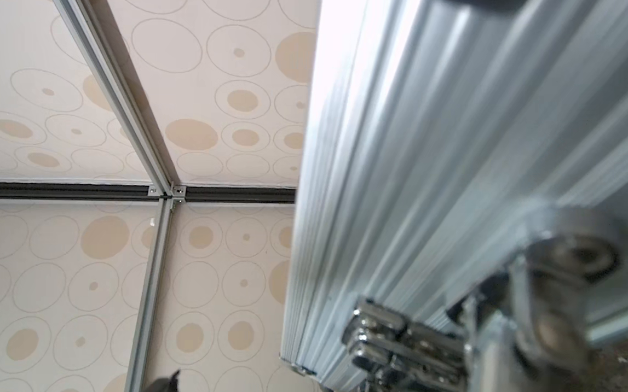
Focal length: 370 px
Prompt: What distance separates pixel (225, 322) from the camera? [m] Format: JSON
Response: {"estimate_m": 0.871}

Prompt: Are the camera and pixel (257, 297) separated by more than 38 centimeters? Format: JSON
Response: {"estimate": true}

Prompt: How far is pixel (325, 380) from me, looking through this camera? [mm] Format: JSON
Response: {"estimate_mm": 164}

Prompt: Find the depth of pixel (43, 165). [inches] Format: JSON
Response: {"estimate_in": 34.3}

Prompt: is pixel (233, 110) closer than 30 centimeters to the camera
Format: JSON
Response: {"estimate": false}

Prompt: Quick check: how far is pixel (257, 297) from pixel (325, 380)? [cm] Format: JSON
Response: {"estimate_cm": 76.8}

